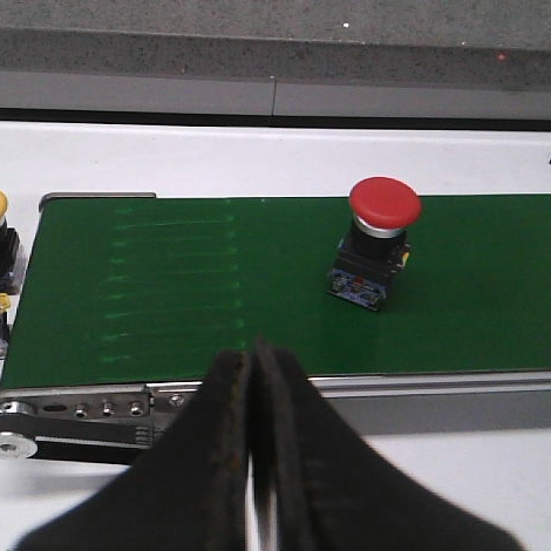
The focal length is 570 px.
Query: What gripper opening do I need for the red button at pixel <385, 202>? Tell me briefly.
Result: Roughly 3.7 cm.
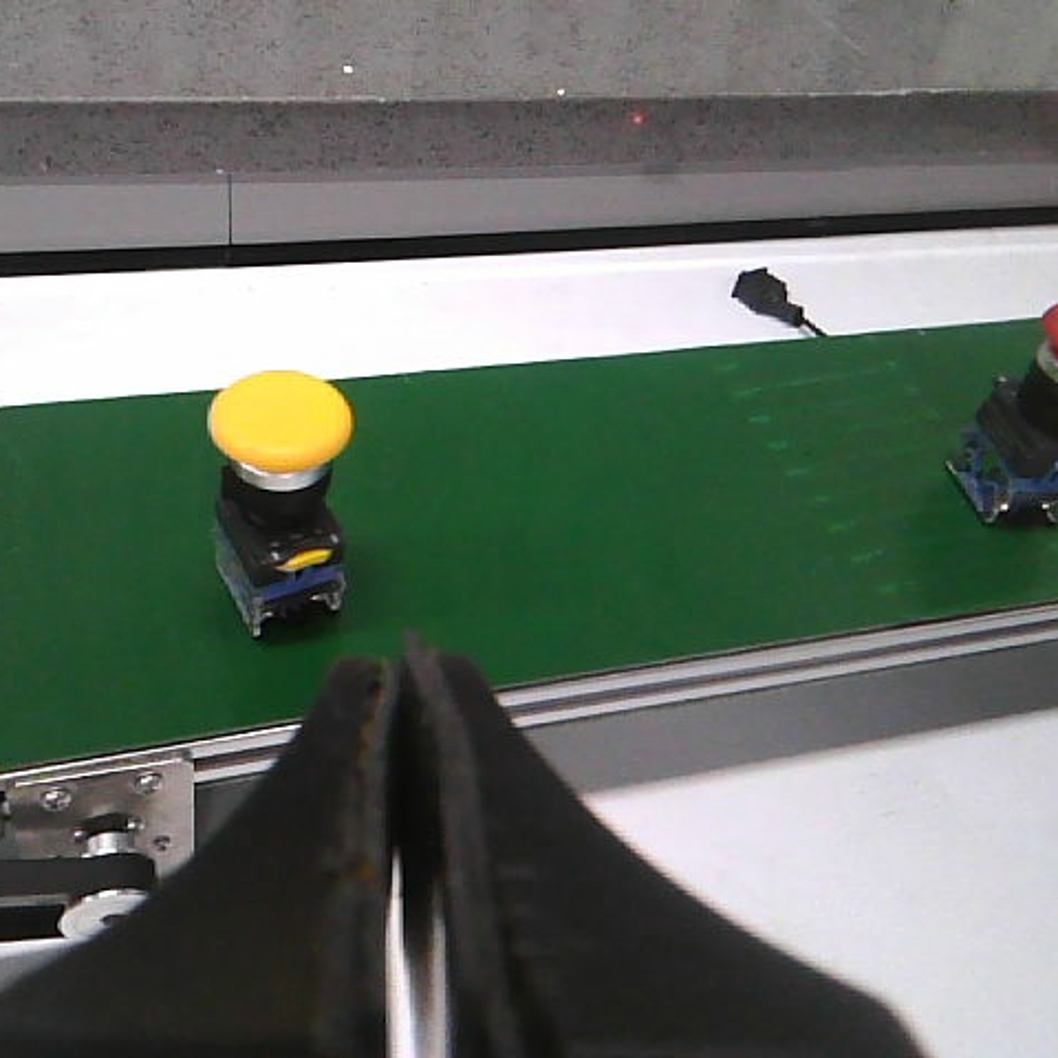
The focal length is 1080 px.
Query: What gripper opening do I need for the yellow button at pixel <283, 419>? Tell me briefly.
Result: Roughly 3.9 cm.
